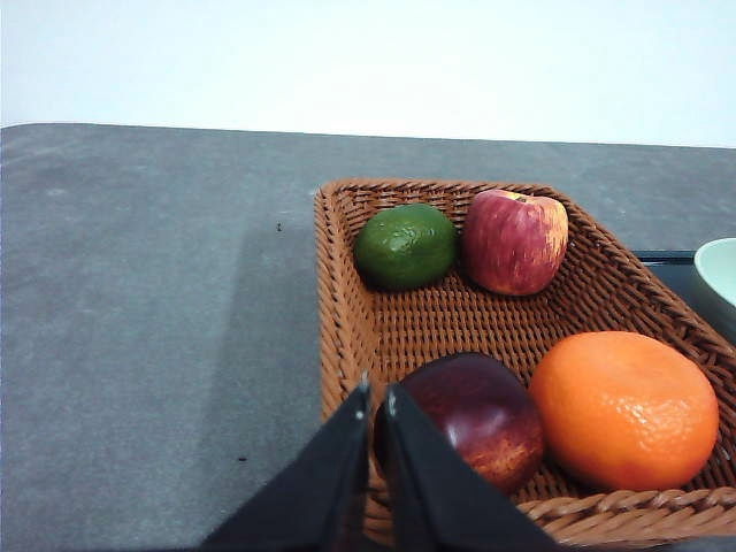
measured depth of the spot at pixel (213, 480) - 9.6 inches
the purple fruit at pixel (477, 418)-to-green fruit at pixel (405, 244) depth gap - 5.5 inches
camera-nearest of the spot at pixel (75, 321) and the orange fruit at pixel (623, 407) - The orange fruit at pixel (623, 407)
